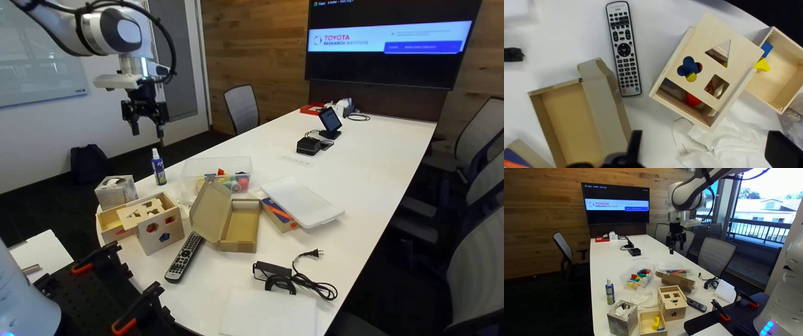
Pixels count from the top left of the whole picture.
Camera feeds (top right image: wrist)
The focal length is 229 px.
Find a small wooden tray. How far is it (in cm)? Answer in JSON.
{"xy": [783, 68], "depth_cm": 53.7}
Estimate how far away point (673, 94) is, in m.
0.539
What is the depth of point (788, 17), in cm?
115.5
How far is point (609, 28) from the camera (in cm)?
50.7
